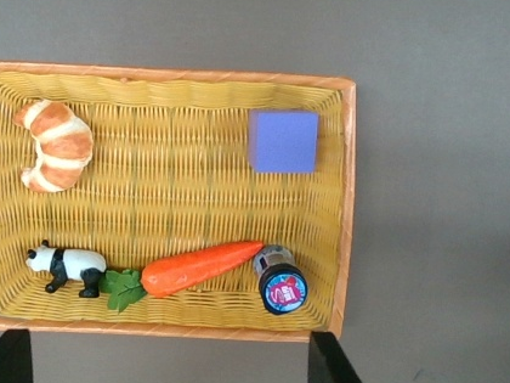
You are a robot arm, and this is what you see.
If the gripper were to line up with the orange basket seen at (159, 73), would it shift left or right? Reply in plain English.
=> Left, no doubt.
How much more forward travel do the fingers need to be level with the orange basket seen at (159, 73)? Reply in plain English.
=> The orange basket seen at (159, 73): 12.3 inches.
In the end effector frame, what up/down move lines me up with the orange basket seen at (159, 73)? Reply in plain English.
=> 5.6 inches up in the tool frame.
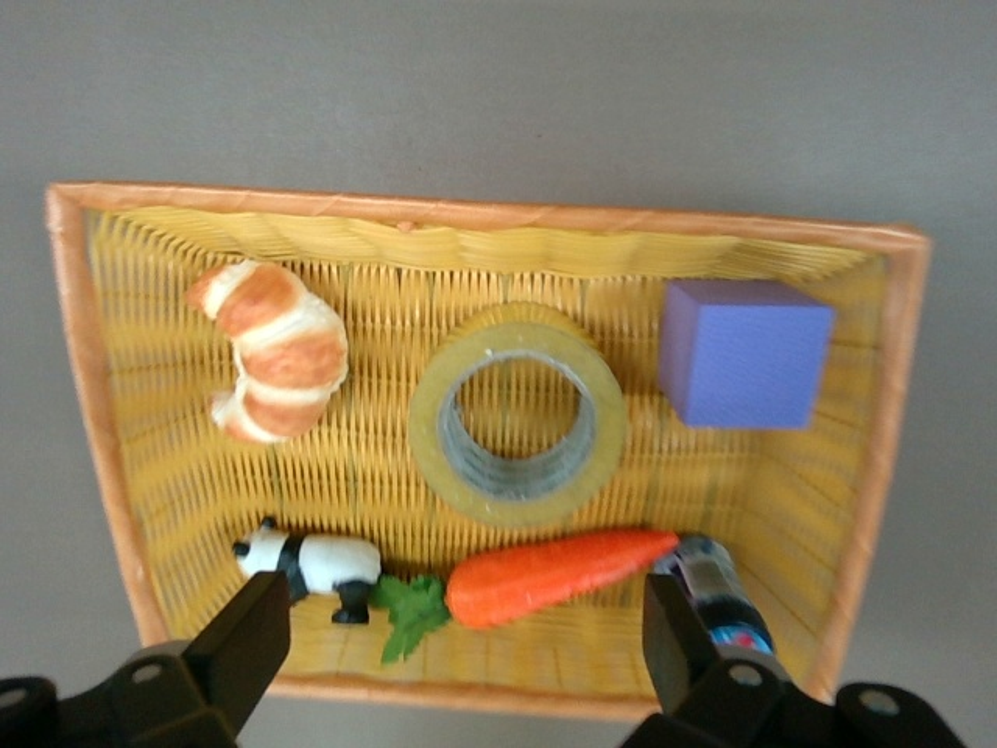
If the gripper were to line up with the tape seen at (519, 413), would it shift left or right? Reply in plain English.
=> Right, no doubt.
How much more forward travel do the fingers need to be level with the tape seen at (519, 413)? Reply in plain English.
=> The tape seen at (519, 413): 7.8 inches.
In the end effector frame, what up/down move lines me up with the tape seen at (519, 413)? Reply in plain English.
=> 1.0 inches up in the tool frame.
